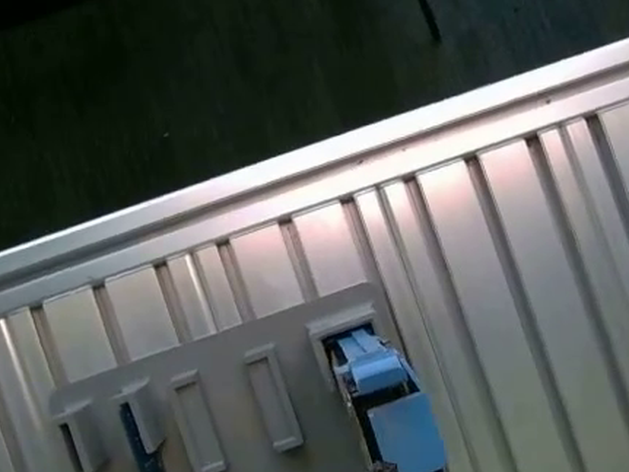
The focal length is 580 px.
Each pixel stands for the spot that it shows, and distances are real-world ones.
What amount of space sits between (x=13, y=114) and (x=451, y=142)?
110.0 cm

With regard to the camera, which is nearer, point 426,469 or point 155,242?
point 426,469

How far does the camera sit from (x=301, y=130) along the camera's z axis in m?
1.179

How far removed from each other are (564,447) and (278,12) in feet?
3.510

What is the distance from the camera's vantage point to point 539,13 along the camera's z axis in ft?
3.943

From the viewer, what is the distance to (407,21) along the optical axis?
120.0 centimetres

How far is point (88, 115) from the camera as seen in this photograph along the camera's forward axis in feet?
3.887

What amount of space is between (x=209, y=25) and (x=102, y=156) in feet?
1.131

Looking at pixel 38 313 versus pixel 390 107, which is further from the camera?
pixel 390 107

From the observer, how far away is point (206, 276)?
13.63 inches

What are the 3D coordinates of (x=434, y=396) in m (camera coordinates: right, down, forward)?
(0.072, 0.097, 0.340)

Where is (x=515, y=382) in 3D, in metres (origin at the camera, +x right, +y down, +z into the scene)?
(0.121, 0.088, 0.341)

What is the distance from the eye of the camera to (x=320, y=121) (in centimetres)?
118.0

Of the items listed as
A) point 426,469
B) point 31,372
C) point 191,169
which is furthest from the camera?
point 191,169

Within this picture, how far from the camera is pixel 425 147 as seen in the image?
35.2 cm

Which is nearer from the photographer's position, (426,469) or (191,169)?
(426,469)

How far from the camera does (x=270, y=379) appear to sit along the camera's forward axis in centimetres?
32.8

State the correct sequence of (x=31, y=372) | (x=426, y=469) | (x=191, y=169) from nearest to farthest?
(x=426, y=469) < (x=31, y=372) < (x=191, y=169)

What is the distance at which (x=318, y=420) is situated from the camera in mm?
331

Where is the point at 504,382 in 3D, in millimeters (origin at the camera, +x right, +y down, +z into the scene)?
(114, 88, 341)

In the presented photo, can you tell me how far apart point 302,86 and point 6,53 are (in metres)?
0.607

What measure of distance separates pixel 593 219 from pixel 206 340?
0.244 meters

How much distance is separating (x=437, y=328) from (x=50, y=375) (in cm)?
23.3
